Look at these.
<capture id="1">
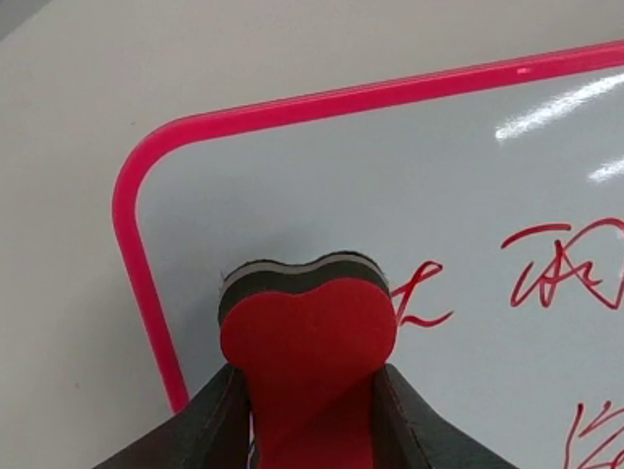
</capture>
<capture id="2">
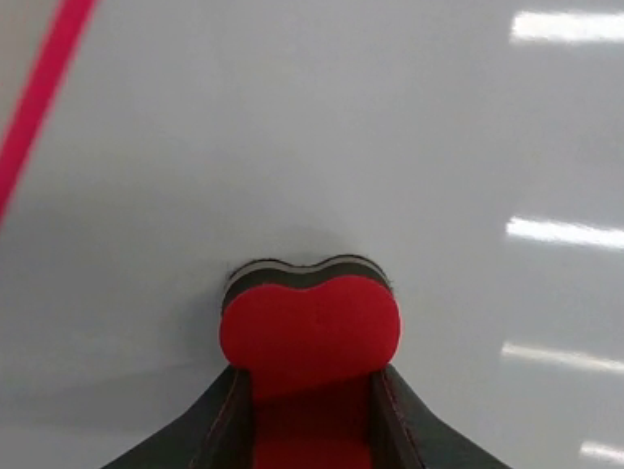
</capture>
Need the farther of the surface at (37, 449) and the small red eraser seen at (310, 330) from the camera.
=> the surface at (37, 449)
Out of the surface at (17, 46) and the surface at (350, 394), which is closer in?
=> the surface at (350, 394)
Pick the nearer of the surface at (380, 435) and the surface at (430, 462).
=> the surface at (430, 462)
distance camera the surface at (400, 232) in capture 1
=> 175 millimetres
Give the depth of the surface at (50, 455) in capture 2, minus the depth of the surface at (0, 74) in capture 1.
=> -189 millimetres
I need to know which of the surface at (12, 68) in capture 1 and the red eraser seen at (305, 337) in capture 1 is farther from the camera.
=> the surface at (12, 68) in capture 1
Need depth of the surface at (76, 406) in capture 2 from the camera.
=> 176 millimetres
